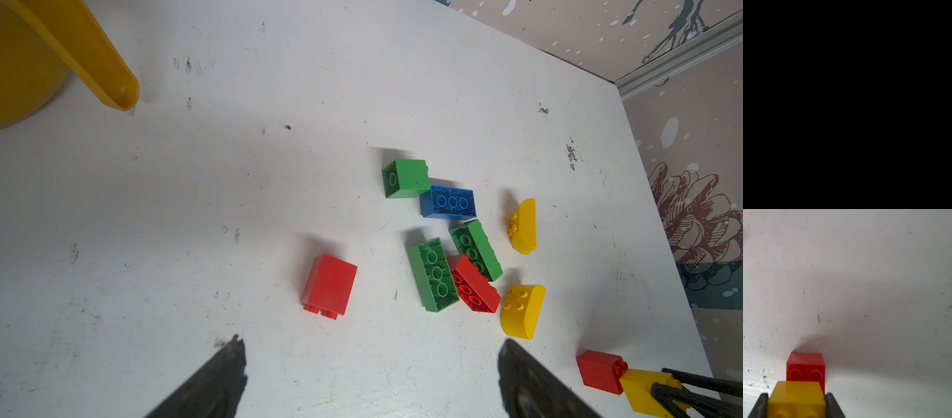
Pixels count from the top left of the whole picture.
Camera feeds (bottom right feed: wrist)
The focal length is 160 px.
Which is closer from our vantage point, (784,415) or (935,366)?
(784,415)

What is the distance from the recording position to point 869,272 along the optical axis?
0.595 feet

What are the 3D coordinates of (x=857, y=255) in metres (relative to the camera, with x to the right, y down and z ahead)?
(0.008, -0.057, 0.179)

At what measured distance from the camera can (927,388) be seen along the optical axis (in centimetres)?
19.3

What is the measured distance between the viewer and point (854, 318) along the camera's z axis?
0.177 meters

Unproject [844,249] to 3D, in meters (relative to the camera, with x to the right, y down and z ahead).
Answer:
(-0.005, -0.062, 0.176)

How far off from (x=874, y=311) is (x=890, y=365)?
0.053 m

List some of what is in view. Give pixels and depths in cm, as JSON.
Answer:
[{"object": "yellow brick", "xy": [795, 416], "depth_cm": 7.4}, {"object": "small red brick", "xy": [805, 366], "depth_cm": 12.6}]

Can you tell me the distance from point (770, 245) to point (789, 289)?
50mm

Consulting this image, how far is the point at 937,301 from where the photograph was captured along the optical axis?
197 mm

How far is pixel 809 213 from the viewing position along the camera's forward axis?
16.7cm

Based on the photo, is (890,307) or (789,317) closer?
(789,317)

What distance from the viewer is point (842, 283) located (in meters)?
0.175

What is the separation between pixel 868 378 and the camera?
179mm

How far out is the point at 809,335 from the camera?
0.166m

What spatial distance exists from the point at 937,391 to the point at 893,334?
6.5cm

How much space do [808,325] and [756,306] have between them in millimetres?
58

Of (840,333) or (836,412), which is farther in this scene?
(840,333)
